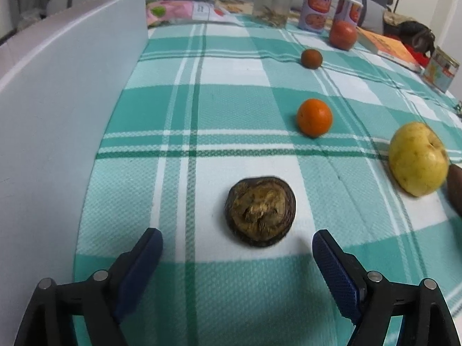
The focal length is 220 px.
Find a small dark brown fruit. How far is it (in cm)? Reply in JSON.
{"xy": [261, 204], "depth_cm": 11.4}
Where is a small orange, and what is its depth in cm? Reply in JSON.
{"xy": [313, 113], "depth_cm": 16.3}
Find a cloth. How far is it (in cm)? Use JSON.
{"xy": [230, 318], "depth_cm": 9.5}
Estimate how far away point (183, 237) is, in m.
0.120
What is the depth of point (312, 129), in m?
0.169
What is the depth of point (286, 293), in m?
0.104
